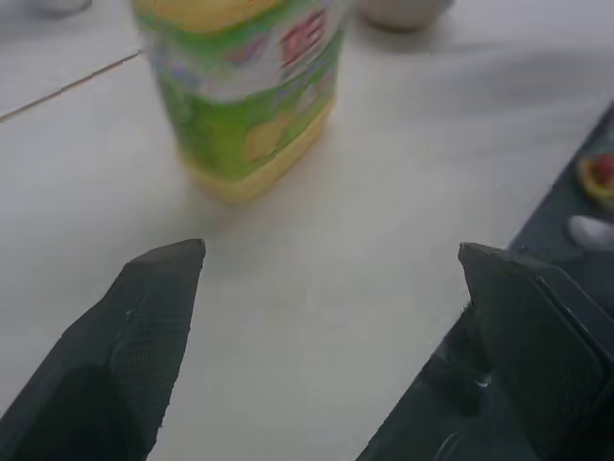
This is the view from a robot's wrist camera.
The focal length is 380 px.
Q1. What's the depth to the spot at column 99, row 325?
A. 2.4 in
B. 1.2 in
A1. A. 2.4 in

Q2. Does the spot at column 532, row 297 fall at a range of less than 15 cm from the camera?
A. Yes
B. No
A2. A. Yes

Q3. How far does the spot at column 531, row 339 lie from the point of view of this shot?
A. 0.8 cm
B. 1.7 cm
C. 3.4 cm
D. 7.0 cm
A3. D. 7.0 cm

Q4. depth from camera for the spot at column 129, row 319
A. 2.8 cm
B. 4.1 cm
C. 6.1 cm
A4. C. 6.1 cm

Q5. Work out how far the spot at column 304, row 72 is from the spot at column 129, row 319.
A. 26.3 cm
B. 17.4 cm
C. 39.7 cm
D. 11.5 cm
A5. B. 17.4 cm

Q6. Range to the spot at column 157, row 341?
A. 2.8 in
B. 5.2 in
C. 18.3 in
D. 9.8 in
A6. A. 2.8 in

